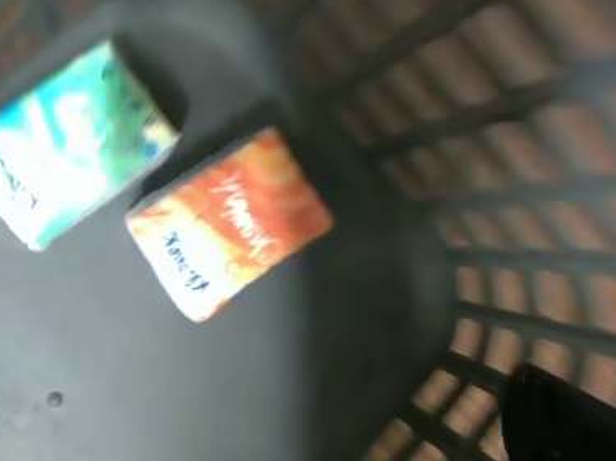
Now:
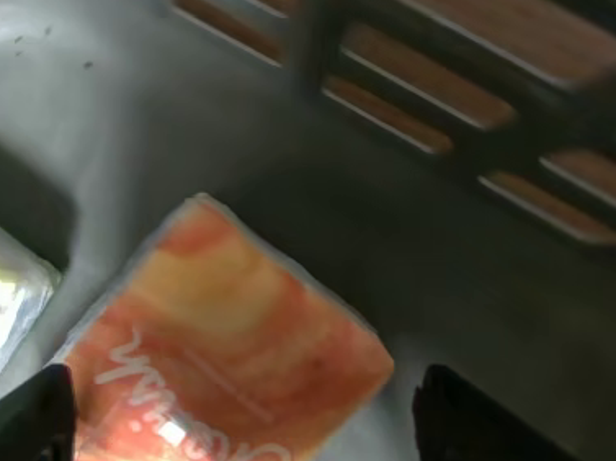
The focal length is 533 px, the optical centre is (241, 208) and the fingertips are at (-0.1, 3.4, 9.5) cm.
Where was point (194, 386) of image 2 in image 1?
[255, 204]
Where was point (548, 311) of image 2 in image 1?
[389, 232]
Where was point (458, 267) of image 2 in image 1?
[357, 202]
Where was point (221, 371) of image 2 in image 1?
[267, 201]
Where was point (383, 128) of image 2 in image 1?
[348, 128]
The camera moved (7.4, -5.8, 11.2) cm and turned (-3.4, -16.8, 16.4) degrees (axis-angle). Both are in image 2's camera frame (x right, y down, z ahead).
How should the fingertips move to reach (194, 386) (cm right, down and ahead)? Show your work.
In image 1: (255, 204)
Lens distortion: small
Without the rotation = (255, 204) rotated by (3.4, 16.8, -16.4) degrees = (409, 144)
Parallax in y = 144 - 386 = -242 px
Pixels from centre = 144 - 208 = -64 px
Depth = (focal length * move down - pixels from centre * move ahead) / parallax = (533 * (-5.8) - (-64) * 11.2) / (-242) = (-3091.4 - (-716.8)) / (-242) = -2374.6 / (-242) = 9.8 cm
Right of the camera = (x - centre x) * depth / focal length = (194 - 241) * 9.8 / 533 = -0.9 cm
Down from the camera = (y - centre y) * depth / focal length = (386 - 208) * 9.8 / 533 = 3.3 cm
From the fingertips = (right, down, depth) - fingertips = (-0.9, 3.3, 9.8) - (-0.1, 3.4, 9.5) = (-0.8, -0.1, 0.3) cm
Is that point where the fingertips would close? yes
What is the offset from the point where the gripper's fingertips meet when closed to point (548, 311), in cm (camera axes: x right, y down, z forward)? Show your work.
In image 1: (389, 232)
Lens distortion: small
Without the rotation = (389, 232) rotated by (3.4, 16.8, -16.4) degrees = (572, 128)
Parallax in y = 128 - 311 = -183 px
Pixels from centre = 128 - 208 = -80 px
Depth = (focal length * move down - pixels from centre * move ahead) / parallax = (533 * (-5.8) - (-80) * 11.2) / (-183) = (-3091.4 - (-896)) / (-183) = -2195.4 / (-183) = 12.0 cm
Right of the camera = (x - centre x) * depth / focal length = (548 - 241) * 12.0 / 533 = 6.9 cm
Down from the camera = (y - centre y) * depth / focal length = (311 - 208) * 12.0 / 533 = 2.3 cm
From the fingertips = (right, down, depth) - fingertips = (6.9, 2.3, 12.0) - (-0.1, 3.4, 9.5) = (7.0, -1.1, 2.5) cm
Is that point where the fingertips would close? no
